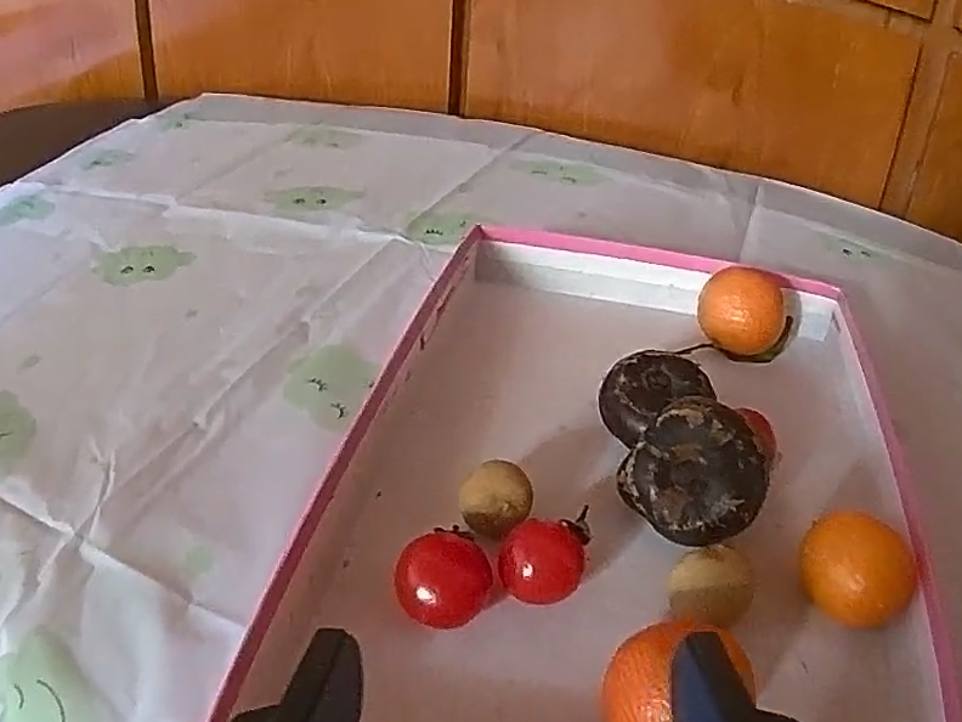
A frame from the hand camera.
> A vertical line sweeps across the photo from left to right. Which does it reach last, the dark wrinkled fruit at (690, 475) or the orange at (859, 575)?
the orange
> Swinging the camera right or left: which one points it more at the orange at (859, 575)?
right
> If you covered the right half of this photo with your hand, would most of the dark wrinkled fruit at (690, 475) still be visible?
no
